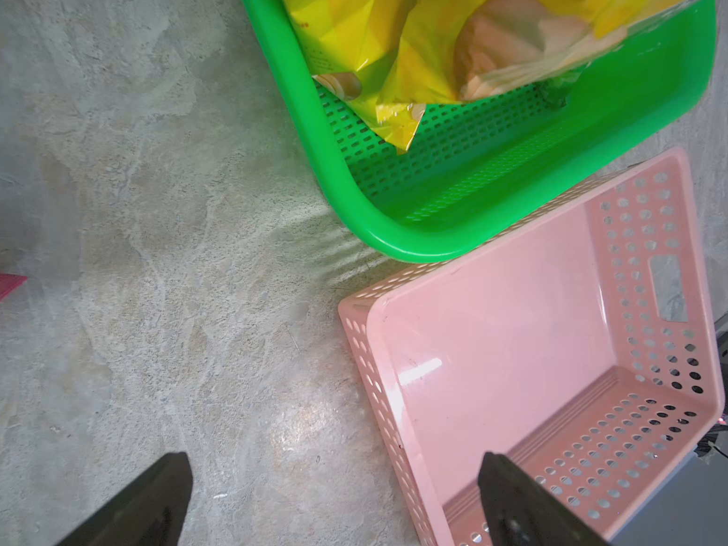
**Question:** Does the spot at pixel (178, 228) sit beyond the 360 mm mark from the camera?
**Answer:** No.

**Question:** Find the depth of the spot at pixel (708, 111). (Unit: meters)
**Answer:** 0.484 m.

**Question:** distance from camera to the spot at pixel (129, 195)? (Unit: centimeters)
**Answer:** 18.9 cm.

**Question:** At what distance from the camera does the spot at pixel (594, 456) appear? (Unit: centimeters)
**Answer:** 32.1 cm.

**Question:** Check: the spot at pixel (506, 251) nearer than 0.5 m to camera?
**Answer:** Yes.

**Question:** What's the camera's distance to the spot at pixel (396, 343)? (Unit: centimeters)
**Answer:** 26.8 cm.

